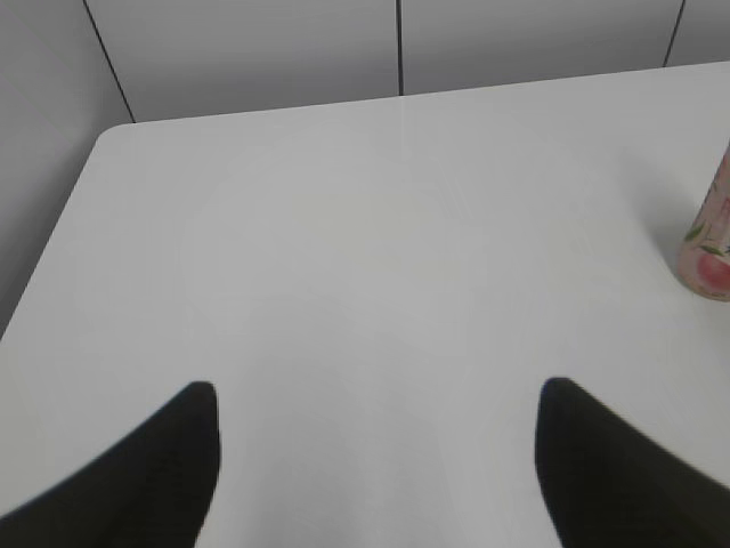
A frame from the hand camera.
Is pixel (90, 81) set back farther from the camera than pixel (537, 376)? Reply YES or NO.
YES
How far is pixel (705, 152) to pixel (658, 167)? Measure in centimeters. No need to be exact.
6
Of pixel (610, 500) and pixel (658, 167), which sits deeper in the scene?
pixel (658, 167)
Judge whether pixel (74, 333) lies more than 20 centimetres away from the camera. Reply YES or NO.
YES
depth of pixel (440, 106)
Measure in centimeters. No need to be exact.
73
